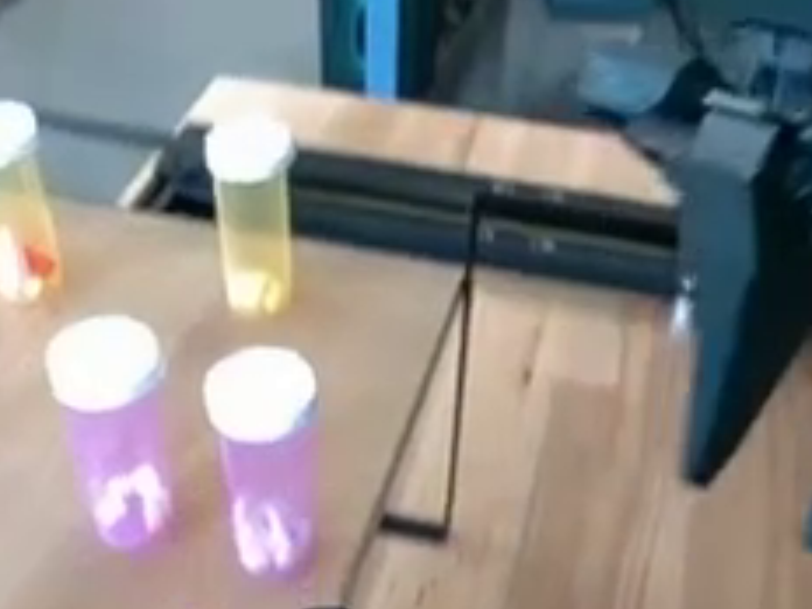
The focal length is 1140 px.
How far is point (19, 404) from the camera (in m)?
0.348
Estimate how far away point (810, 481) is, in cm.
56.9
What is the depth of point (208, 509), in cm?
32.3
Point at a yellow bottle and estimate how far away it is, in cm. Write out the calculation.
Pixel: (253, 145)
Endpoints: (250, 120), (250, 313)
Size in the image = 313 − 120 = 193 px
Real size ≈ 6.4 cm
Distance = focal length × real size ÷ size in the image = 1140 × 6.4 ÷ 193 = 37.8 cm
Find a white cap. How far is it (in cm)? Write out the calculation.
Pixel: (106, 355)
Endpoints: (49, 376), (157, 349)
Size in the image = √((157 − 49)² + (376 − 349)²) = 111 px
Real size ≈ 2.6 cm
Distance = focal length × real size ÷ size in the image = 1140 × 2.6 ÷ 111 = 26.7 cm
